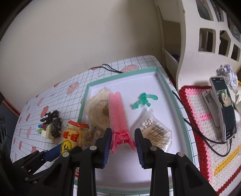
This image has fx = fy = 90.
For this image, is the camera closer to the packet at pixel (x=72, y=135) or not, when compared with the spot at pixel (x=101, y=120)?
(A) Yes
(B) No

A

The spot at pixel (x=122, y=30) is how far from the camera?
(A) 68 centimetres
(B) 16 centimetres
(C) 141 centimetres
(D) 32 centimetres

D

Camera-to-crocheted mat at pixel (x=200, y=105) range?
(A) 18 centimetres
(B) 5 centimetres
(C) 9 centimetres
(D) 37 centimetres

A

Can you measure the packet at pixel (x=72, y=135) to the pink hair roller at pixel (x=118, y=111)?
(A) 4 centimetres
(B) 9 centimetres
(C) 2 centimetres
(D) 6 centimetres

B

